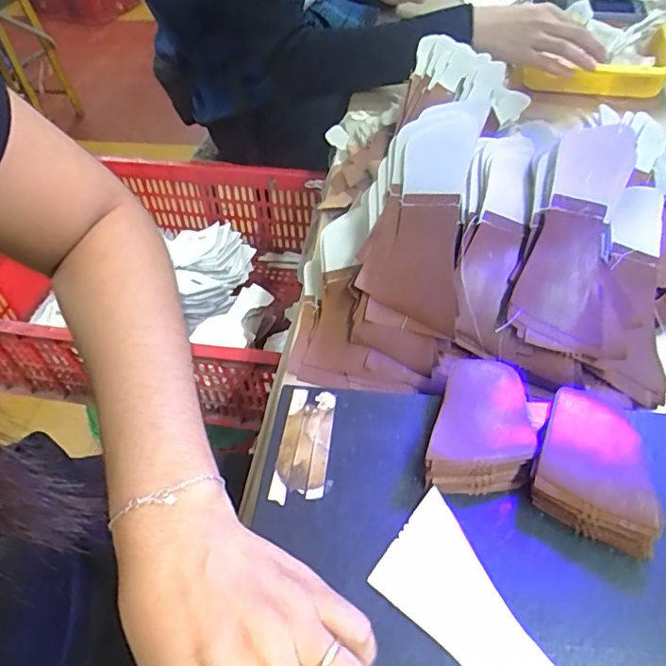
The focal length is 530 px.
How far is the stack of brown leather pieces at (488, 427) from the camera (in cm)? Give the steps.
Edge pixels: (480, 359), (480, 495)
True span: about 8.4 cm
Span in pixels = 495 - 359 = 136 px
Depth = focal length * true span / span in pixels = 530 * 8.4 / 136 = 32.7 cm
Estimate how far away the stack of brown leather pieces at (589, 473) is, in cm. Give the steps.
Edge pixels: (535, 463), (663, 522)
True span: about 8.0 cm
Span in pixels = sqrt((663 - 535)^2 + (522 - 463)^2) = 141 px
Depth = focal length * true span / span in pixels = 530 * 8.0 / 141 = 30.1 cm
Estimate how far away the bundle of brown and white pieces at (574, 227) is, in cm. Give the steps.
Edge pixels: (573, 130), (570, 354)
True span: about 15.6 cm
Span in pixels = sqrt((573 - 570)^2 + (354 - 130)^2) = 224 px
Depth = focal length * true span / span in pixels = 530 * 15.6 / 224 = 36.9 cm
